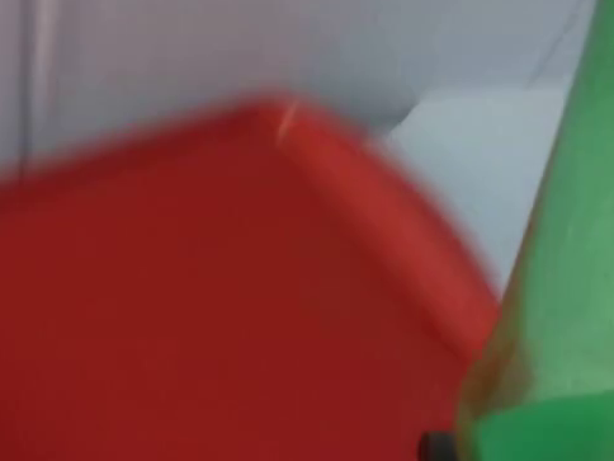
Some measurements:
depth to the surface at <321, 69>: 0.546 m
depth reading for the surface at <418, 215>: 0.485 m
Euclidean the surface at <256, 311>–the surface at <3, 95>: 0.190 m
